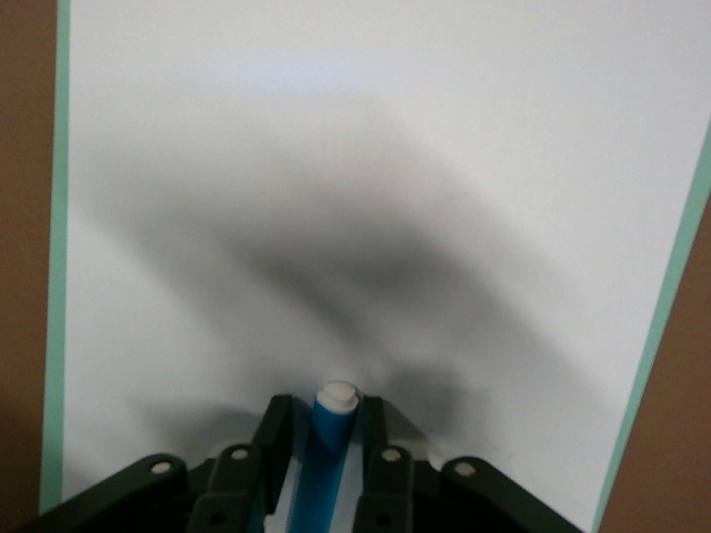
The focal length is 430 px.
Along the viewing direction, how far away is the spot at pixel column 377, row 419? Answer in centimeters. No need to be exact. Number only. 14
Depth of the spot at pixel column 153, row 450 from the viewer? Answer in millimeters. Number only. 167
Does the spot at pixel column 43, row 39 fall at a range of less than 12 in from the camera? Yes
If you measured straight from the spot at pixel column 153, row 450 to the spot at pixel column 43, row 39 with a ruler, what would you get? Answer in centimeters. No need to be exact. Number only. 15
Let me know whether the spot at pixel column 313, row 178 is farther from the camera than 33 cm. No
